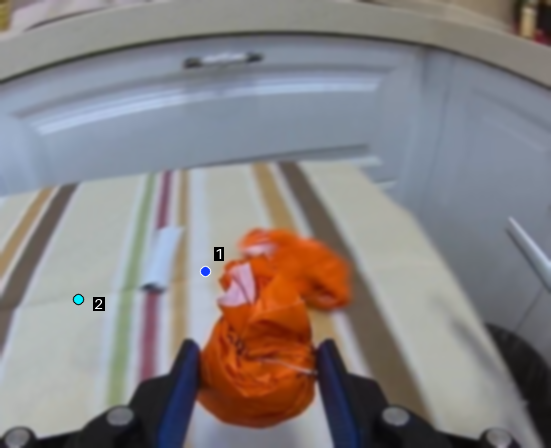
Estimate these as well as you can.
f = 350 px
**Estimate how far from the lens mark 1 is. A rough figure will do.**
28 centimetres.

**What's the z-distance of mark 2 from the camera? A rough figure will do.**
24 centimetres.

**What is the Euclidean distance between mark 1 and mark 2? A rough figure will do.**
11 centimetres.

